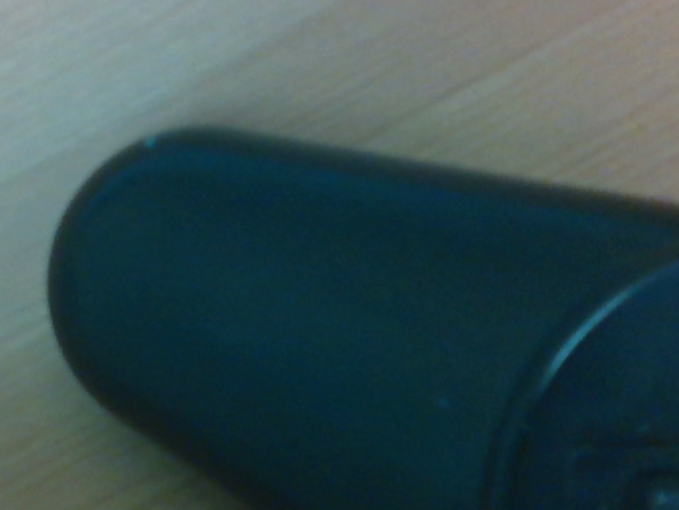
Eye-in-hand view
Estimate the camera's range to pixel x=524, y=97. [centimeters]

16.3cm

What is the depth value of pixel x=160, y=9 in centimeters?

15.7cm

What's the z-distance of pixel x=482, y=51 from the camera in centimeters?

16.2cm

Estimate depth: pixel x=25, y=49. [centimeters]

15.5cm

